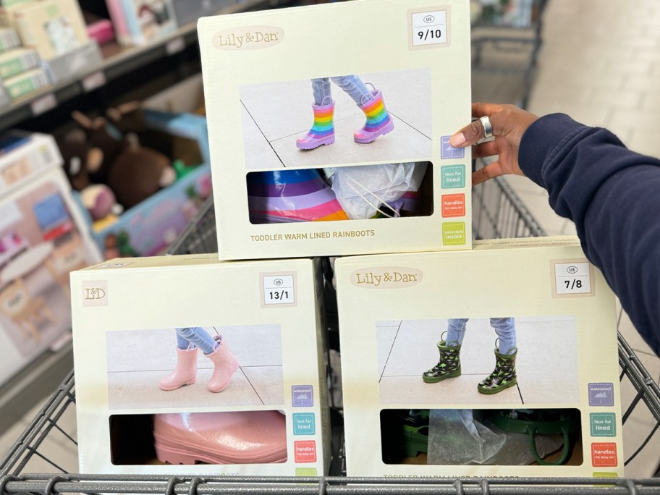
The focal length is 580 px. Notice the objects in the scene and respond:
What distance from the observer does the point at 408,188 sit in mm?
785

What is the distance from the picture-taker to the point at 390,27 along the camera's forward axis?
712mm

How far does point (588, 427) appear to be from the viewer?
0.74 meters

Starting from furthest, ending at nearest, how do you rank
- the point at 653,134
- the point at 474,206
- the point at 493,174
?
1. the point at 653,134
2. the point at 474,206
3. the point at 493,174

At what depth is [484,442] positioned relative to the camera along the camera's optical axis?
78cm

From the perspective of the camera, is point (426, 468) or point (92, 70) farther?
point (92, 70)

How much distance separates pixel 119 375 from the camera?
803mm

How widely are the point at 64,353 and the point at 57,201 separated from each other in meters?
0.54

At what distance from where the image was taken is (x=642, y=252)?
1.90ft

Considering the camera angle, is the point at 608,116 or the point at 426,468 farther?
the point at 608,116

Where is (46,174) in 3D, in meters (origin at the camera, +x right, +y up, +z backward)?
(-0.94, 0.24, -1.92)

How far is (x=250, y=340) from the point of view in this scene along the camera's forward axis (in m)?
0.78

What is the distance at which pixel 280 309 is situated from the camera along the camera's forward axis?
0.77m

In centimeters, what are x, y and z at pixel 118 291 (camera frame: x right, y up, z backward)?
(-29, -6, -79)

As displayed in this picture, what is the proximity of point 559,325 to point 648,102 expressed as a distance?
3.12 metres

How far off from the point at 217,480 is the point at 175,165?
194 cm

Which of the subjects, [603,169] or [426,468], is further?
[426,468]

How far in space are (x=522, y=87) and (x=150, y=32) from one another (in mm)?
2408

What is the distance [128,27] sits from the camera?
2.16m

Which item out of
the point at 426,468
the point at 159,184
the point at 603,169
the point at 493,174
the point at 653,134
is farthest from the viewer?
the point at 653,134

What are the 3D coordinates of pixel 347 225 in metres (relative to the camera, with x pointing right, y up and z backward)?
(0.02, 0.03, -0.78)

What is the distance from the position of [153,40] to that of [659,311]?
6.82 ft

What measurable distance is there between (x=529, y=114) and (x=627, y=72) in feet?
11.4
